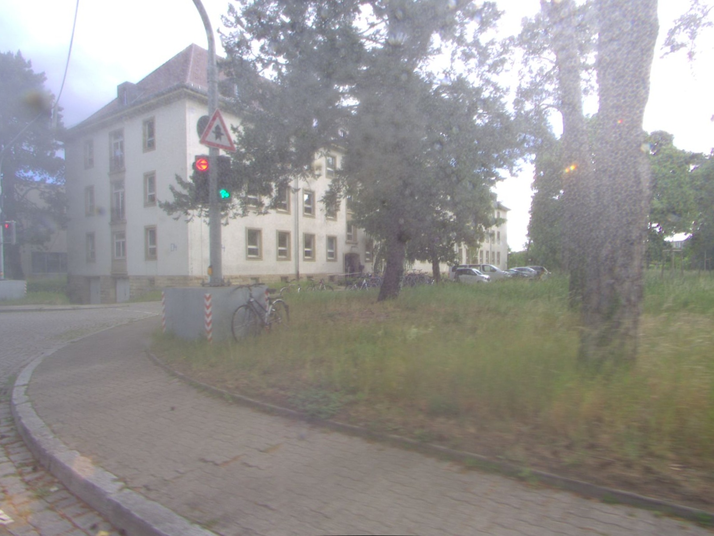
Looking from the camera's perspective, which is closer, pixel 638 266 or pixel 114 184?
pixel 638 266

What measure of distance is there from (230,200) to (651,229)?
22.3 ft

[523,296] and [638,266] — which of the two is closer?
[638,266]

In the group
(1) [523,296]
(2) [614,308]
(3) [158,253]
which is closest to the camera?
(2) [614,308]

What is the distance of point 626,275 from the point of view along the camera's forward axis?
4.13 meters

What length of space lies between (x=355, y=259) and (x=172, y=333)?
3431 centimetres

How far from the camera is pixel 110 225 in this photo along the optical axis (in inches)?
1303

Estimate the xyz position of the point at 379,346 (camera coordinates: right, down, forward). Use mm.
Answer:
(320, 1041, 6042)

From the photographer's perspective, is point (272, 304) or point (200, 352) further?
point (272, 304)

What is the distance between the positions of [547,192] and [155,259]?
37045mm

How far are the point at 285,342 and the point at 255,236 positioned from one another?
27.1m

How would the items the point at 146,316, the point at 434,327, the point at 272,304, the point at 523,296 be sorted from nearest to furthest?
the point at 434,327 < the point at 272,304 < the point at 146,316 < the point at 523,296

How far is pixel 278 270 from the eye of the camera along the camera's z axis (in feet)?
110

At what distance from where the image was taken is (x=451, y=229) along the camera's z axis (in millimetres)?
27139

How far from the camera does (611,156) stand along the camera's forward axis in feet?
13.9

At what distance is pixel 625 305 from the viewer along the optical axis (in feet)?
13.4

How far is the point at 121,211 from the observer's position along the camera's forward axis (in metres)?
33.4

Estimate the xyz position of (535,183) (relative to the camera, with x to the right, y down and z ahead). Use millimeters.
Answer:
(19749, -8906, 48133)

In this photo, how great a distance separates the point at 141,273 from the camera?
3064cm

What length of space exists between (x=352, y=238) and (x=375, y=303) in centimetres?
2806

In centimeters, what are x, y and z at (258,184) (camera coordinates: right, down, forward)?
(-300, -243, 1340)

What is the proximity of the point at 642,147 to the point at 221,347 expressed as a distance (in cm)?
613

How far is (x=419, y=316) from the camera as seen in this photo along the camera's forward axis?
11.1m
